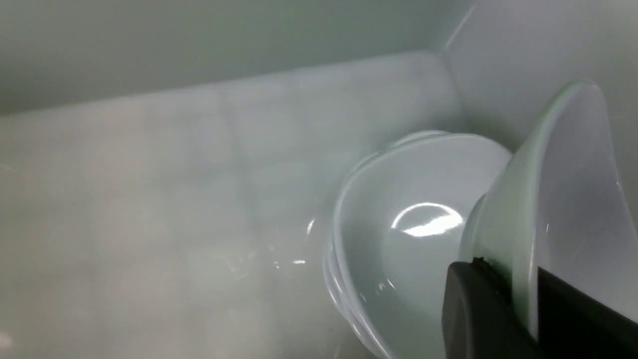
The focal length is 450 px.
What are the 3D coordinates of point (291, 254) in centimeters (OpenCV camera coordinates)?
(-1.8, 4.3, 27.7)

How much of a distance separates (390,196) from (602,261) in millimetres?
108

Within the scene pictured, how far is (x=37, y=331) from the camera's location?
0.242 metres

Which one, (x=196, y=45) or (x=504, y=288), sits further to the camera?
(x=196, y=45)

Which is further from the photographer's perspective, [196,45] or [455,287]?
[196,45]

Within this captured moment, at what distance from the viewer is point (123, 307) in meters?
0.253

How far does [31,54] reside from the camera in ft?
0.775

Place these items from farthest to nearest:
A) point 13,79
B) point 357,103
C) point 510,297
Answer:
point 357,103
point 13,79
point 510,297

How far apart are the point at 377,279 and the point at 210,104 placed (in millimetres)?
159

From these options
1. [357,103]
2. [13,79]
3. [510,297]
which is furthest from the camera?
[357,103]

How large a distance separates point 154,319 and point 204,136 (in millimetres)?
116

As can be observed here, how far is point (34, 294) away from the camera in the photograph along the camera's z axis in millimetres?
249

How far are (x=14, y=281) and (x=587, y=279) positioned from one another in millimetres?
283

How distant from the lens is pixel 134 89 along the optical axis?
0.947ft

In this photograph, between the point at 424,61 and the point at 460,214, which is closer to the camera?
the point at 460,214

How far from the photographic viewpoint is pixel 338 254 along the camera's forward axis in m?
0.229

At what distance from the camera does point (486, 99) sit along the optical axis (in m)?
0.299

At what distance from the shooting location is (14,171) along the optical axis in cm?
27.0

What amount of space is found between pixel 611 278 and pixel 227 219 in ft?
0.658

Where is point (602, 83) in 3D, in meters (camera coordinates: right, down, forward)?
(0.138, -0.050, 0.221)

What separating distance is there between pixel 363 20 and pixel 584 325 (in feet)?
0.795

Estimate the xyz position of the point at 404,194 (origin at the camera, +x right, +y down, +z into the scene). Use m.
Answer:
(0.048, 0.006, 0.258)

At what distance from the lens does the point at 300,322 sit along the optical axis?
0.867 feet
